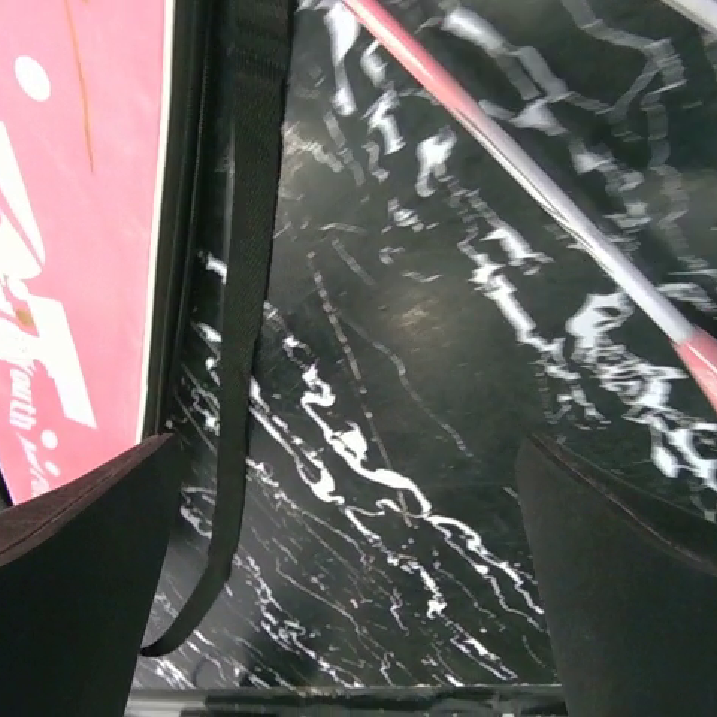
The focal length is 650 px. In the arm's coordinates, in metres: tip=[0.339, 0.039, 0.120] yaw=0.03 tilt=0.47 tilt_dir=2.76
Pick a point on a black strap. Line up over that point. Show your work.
Black strap: at (263, 126)
Going straight down, the gripper lands at: (481, 249)
Offset right in the image ≈ -0.082 m
Offset up in the image ≈ 0.031 m
Image right, in the arm's axes = (cos(yaw), sin(yaw)) = (cos(0.03), sin(0.03)) = (1.000, 0.030)
Image up, in the arm's axes = (-sin(yaw), cos(yaw)) = (-0.030, 1.000)
Move = offset right × image right + offset up × image up = -0.082 × (1.000, 0.030) + 0.031 × (-0.030, 1.000) = (-0.083, 0.029) m
Goal = tip + move = (0.339, 0.039) + (-0.083, 0.029) = (0.256, 0.068) m
Length of the move = √((-0.083)² + 0.029²) = 0.088 m
Lined up already (within 0.02 m)? 0.088 ≥ 0.02, so no
